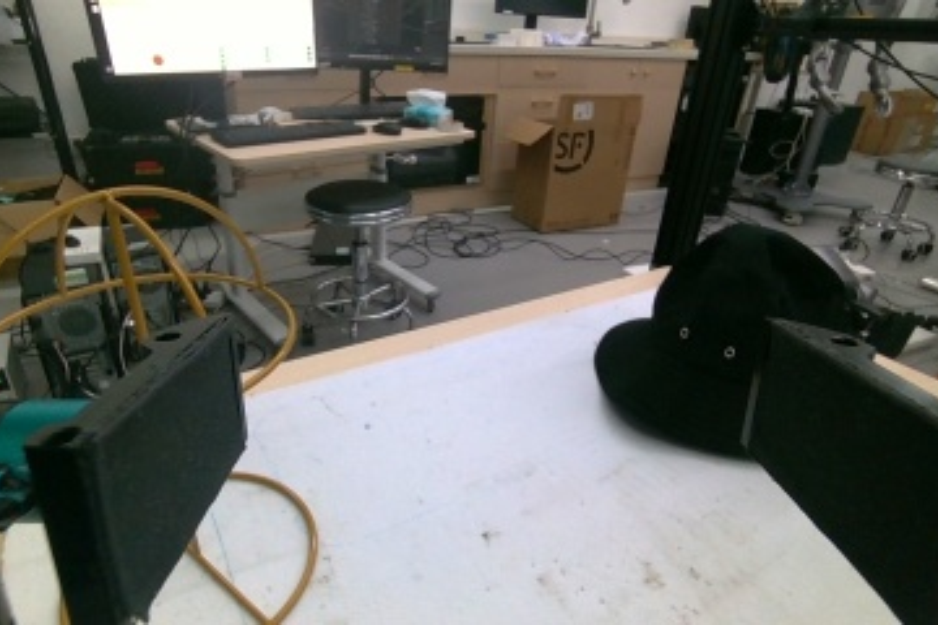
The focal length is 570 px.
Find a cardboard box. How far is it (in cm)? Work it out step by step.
Pixel: (574, 147)
Edges: (574, 95), (574, 227)
Span in the image = 227 - 95 = 132 px
True span ≈ 65.0 cm
Depth = focal length * true span / span in the image = 570 * 65.0 / 132 = 280.7 cm
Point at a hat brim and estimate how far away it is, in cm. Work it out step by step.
Pixel: (681, 402)
Edges: (650, 432), (691, 368)
Span in the image = sqrt((691 - 650)^2 + (432 - 368)^2) = 76 px
True span ≈ 7.0 cm
Depth = focal length * true span / span in the image = 570 * 7.0 / 76 = 52.5 cm
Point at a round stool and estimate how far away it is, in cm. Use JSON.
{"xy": [358, 204], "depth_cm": 162.7}
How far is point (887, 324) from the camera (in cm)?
173.2
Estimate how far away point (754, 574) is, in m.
0.39
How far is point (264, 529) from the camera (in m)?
0.41
